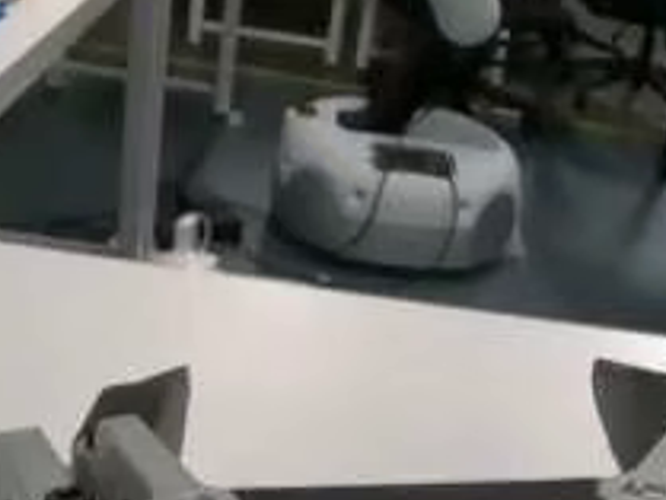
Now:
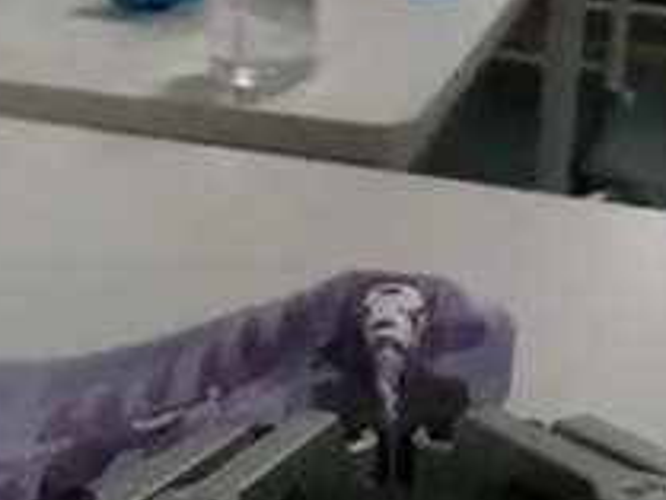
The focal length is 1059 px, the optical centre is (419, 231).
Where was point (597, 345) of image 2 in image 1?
out of view
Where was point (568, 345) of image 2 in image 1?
out of view
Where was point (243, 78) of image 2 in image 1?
out of view
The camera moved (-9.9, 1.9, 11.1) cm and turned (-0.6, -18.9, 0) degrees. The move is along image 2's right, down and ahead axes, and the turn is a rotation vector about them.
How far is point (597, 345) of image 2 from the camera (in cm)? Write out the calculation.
In image 1: out of view, so can't triangulate
Estimated depth ≈ 41.3 cm
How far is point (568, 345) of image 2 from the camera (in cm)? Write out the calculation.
In image 1: out of view, so can't triangulate
Estimated depth ≈ 41.3 cm
